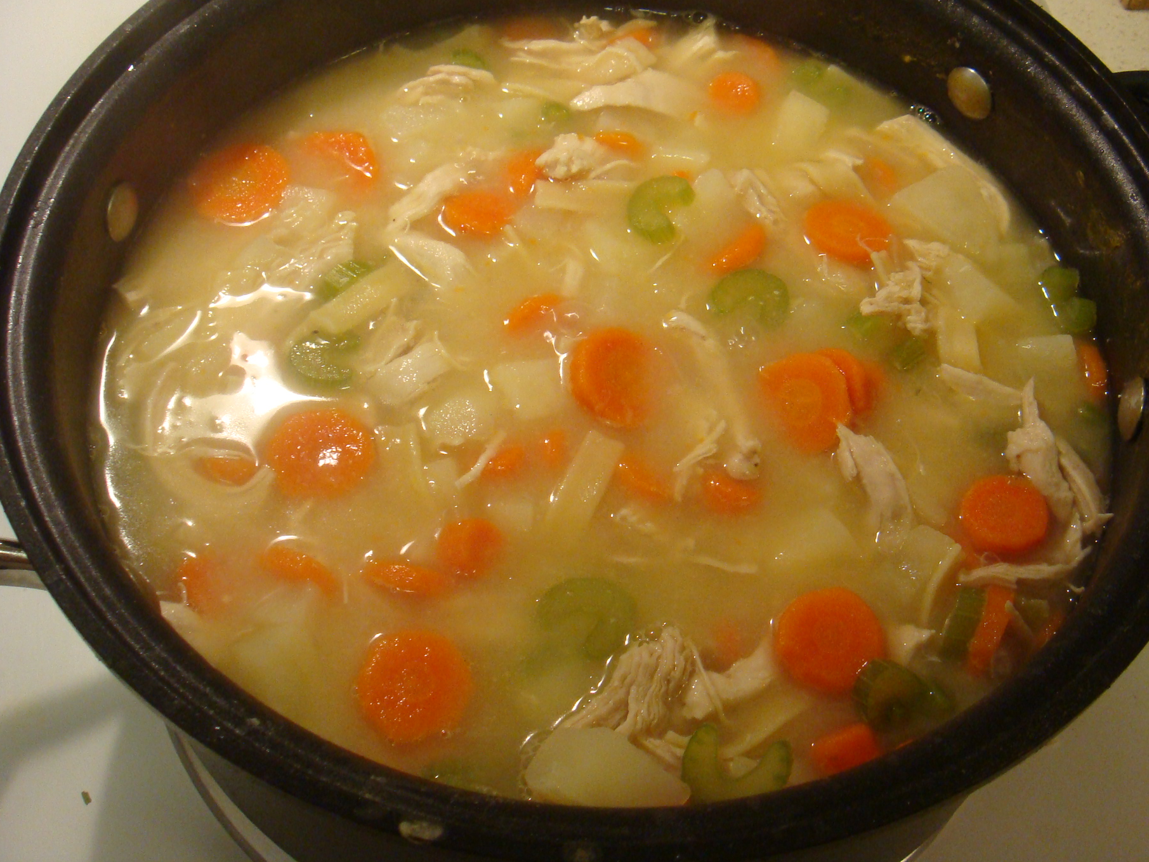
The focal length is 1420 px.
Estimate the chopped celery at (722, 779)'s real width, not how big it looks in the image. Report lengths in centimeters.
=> 1.7 cm
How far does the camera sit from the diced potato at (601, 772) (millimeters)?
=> 329 mm
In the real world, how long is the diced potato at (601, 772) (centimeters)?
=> 3.8 cm
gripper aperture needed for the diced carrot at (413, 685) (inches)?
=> 1.1 in
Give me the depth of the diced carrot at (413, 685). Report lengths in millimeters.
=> 350 mm
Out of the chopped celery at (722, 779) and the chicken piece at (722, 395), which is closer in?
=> The chopped celery
